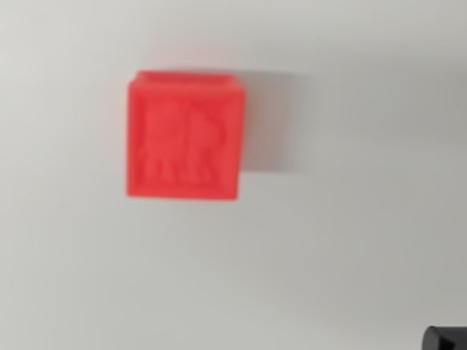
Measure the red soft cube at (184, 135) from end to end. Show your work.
Physical size: about 5.2 cm
Edges: (129, 133), (242, 138)
Size in the image = sqrt((242 - 129)^2 + (138 - 133)^2) = 113 px
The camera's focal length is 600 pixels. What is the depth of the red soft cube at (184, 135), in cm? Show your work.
Distance from the camera = focal length * physical size / size in the image = 600 * 5.2 / 113 = 27.6 cm
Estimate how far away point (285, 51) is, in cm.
31.7
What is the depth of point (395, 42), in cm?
31.6
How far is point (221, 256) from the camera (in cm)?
35.0
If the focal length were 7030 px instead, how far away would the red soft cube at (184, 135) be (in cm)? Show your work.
Distance from the camera = focal length * physical size / size in the image = 7030 * 5.2 / 113 = 323.5 cm
